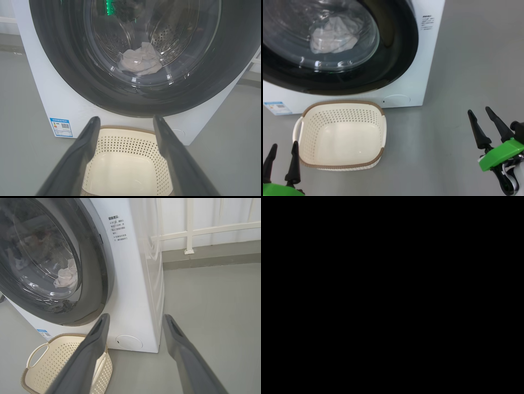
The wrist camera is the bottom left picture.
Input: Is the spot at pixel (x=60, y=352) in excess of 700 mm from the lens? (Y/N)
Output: N
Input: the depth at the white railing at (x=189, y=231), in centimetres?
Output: 82.9
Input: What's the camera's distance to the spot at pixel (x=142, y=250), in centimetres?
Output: 28.8
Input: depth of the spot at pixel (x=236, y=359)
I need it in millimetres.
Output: 404
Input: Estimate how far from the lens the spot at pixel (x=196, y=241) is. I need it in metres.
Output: 0.943
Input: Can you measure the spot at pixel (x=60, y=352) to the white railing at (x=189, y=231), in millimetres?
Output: 978
